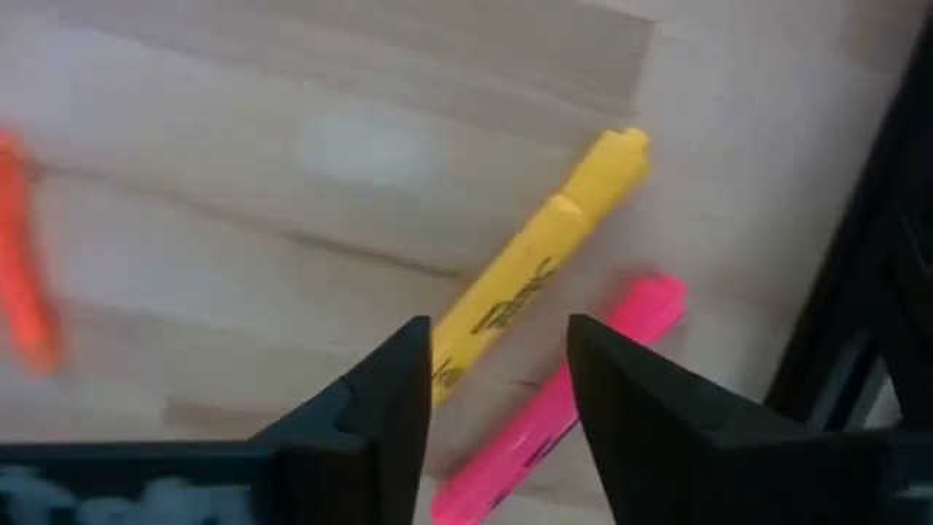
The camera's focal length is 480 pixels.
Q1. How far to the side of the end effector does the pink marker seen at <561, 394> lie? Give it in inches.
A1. Right: 0.9 in

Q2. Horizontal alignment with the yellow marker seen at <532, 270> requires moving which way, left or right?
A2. Right

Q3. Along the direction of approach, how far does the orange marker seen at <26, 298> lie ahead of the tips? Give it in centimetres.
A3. 5.4 cm

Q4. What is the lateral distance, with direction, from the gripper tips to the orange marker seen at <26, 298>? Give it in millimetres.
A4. Left: 164 mm

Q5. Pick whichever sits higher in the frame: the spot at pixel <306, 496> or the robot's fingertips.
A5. The robot's fingertips

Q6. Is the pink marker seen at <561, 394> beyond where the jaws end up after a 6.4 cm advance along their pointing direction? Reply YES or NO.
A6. NO

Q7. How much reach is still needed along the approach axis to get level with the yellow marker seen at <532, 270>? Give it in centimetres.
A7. 4.1 cm

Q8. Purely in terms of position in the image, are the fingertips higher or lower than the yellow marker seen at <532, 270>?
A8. Lower

